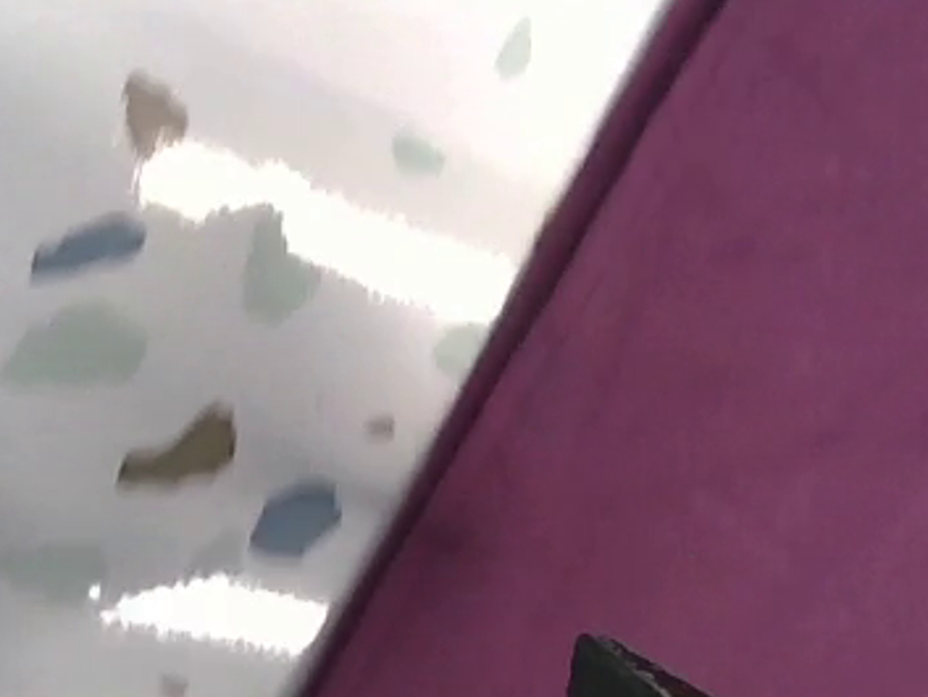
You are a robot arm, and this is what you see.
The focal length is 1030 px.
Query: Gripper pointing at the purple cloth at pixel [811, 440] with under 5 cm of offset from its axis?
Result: nope
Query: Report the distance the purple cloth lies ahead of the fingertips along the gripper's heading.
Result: The purple cloth is 5.0 cm ahead.
